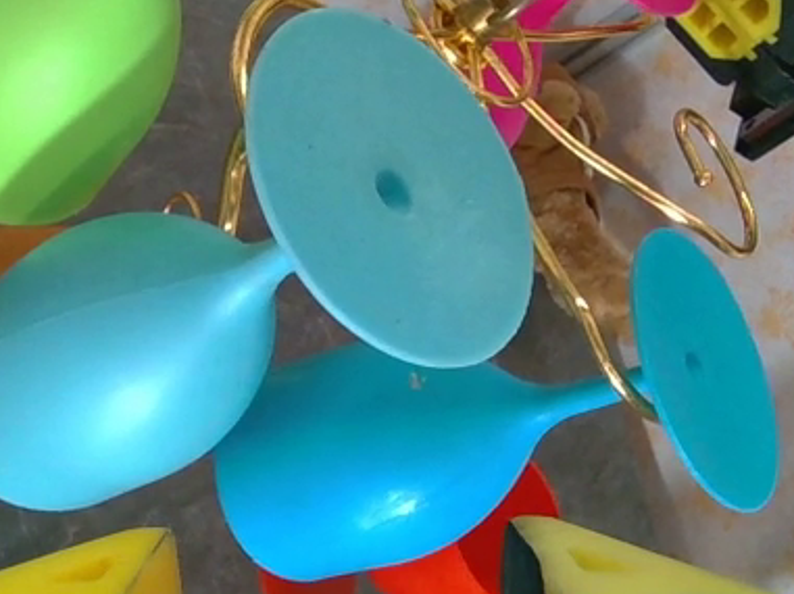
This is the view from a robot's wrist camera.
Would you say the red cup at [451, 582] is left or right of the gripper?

right

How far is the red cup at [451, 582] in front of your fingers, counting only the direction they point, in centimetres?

approx. 20.9 centimetres

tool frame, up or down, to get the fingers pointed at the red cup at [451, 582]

down

